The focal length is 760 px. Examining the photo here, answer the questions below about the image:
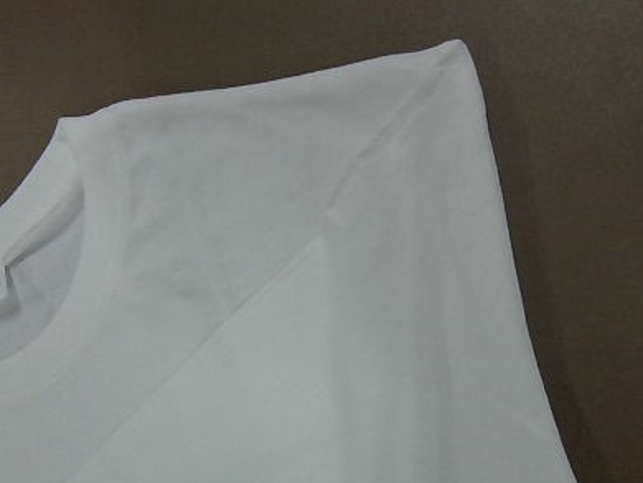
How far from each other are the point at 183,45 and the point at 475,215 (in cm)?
17.4

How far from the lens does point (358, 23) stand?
0.356 meters

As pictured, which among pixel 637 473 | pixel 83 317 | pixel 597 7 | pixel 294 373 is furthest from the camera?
pixel 83 317

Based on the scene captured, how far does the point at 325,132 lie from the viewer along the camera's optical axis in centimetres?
35.5

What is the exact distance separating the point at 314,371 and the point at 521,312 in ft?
0.314

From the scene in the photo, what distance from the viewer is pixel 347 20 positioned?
0.358 metres

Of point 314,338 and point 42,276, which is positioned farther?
point 42,276

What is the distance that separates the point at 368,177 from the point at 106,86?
0.510ft

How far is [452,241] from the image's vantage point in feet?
1.058

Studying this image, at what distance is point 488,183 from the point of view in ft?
1.049

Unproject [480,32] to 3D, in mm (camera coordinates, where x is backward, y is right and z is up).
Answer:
(-334, 69, 90)

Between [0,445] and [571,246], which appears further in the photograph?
[0,445]

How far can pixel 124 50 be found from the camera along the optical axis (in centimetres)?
40.4

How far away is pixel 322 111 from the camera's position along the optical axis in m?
0.357

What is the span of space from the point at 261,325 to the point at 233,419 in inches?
1.81

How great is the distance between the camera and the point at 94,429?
38.3 cm

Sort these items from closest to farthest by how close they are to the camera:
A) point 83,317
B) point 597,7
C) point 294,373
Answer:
1. point 597,7
2. point 294,373
3. point 83,317

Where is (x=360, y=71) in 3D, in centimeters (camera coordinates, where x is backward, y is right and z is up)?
(-35.2, 1.8, 7.7)

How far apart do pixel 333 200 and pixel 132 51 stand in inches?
5.49

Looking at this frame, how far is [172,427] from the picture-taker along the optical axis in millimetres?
365

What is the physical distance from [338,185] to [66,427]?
0.617ft

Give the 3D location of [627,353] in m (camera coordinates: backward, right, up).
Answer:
(-0.294, 0.120, -0.044)

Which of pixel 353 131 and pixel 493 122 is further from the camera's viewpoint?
pixel 353 131
